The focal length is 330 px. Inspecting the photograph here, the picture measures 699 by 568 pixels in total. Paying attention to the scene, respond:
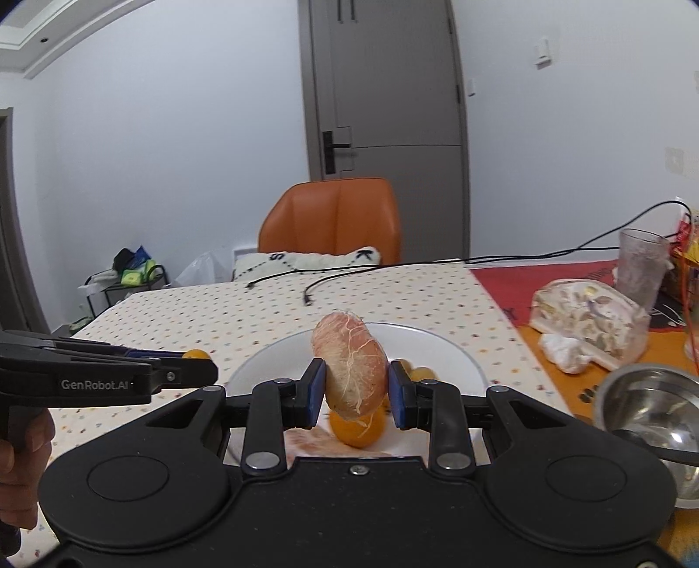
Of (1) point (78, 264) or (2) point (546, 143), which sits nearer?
(2) point (546, 143)

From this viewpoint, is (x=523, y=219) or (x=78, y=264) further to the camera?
(x=78, y=264)

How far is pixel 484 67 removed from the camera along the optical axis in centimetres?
121.8

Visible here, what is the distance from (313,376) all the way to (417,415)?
0.040 metres

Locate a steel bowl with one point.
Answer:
[651, 402]

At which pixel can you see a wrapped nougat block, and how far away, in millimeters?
(590, 318), 281 millimeters

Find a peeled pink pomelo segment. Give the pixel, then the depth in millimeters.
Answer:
(350, 365), 134 millimeters

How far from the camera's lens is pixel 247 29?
135.4 centimetres

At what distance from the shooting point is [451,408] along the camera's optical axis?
80 mm

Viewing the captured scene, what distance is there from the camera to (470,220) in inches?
70.33

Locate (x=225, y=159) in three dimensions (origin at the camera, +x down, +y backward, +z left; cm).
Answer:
(-73.3, -164.2, 76.2)

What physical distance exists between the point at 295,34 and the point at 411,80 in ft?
2.338

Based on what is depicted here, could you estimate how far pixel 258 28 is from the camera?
1.357 meters

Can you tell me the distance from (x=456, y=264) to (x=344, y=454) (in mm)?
479

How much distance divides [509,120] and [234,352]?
1339 millimetres

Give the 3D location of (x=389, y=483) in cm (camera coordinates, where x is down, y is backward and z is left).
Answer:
(3.5, -5.2, -0.6)

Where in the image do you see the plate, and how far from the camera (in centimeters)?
(441, 345), 28.8 centimeters

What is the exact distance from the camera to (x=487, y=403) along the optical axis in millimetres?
87

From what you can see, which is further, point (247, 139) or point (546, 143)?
point (247, 139)

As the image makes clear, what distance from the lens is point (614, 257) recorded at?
643 millimetres

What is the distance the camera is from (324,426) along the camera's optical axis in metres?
0.246
